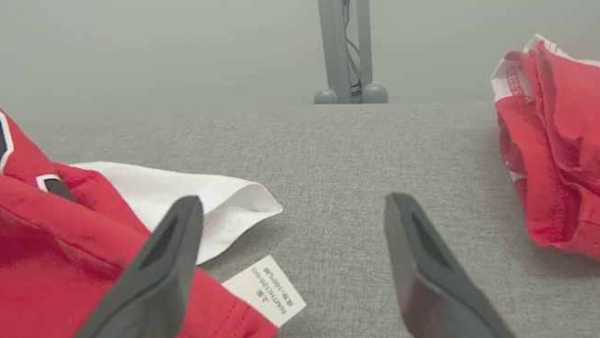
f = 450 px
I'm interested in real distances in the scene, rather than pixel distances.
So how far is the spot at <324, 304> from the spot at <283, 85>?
The distance is about 22.1 inches.

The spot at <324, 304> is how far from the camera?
Approximately 8.2 inches.

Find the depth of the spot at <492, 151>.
It's 11.6 inches away.

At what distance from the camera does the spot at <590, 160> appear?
I'd estimate 7.5 inches.

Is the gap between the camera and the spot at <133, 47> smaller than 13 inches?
No.

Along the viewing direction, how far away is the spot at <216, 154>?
13.3 inches or so.

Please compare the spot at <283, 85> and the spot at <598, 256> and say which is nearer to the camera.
Going with the spot at <598, 256>.

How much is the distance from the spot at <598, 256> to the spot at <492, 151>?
Around 4.5 inches.

